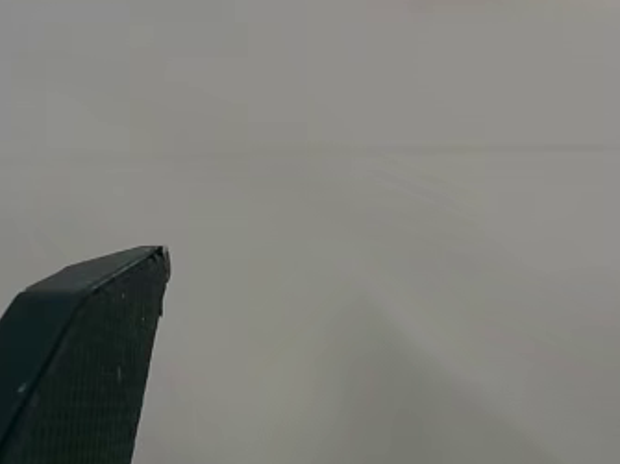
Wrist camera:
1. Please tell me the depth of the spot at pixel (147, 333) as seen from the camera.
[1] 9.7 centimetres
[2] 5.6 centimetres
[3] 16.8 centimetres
1
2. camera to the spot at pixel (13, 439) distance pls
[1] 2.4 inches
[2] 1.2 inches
1
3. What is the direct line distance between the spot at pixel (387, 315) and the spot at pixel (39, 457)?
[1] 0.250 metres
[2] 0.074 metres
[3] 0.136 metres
3
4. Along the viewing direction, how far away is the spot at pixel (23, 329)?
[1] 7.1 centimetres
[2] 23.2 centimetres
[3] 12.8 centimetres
1
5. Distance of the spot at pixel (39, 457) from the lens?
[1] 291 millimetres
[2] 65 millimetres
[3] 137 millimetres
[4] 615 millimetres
2
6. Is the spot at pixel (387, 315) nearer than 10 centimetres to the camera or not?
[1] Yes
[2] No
2
